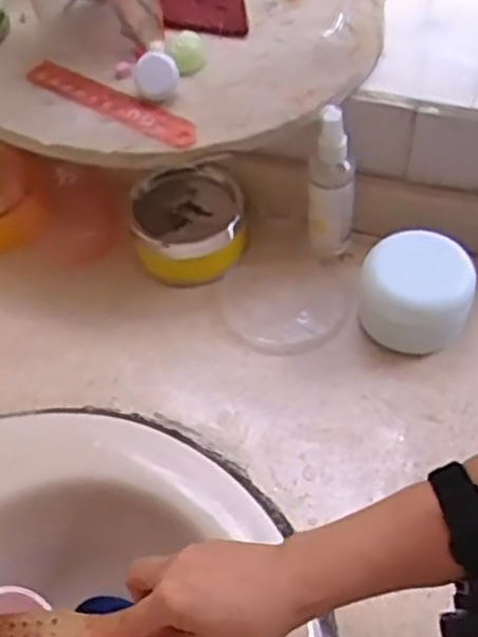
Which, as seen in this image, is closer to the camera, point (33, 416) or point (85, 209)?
point (33, 416)

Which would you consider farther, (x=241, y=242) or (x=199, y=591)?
(x=241, y=242)

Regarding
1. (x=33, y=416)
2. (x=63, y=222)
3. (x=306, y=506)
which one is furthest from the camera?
(x=63, y=222)

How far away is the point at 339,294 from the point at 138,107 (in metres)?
0.24

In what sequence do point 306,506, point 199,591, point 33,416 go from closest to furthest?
1. point 199,591
2. point 306,506
3. point 33,416

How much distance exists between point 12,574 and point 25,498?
2.77 inches

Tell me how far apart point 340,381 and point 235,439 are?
99mm

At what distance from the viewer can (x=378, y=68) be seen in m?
0.68

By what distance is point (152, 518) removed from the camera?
59.6 centimetres

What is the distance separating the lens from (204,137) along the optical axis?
0.61 m

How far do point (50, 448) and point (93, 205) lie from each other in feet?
0.76

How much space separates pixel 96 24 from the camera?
682mm

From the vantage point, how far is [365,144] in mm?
677

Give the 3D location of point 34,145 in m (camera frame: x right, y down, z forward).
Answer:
(-0.155, -0.128, 0.636)

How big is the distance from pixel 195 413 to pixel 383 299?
0.572 ft

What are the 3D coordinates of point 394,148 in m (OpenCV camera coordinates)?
(0.130, -0.138, 0.674)

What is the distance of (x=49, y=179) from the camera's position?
73.6 cm

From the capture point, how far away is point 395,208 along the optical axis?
0.71 m

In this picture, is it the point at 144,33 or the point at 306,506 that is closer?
the point at 306,506

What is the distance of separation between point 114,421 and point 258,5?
1.236ft

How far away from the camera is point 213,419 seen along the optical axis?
2.086 ft

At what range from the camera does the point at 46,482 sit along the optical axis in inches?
22.94

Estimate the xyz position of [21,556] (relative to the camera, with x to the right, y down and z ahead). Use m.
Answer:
(-0.167, 0.185, 0.604)
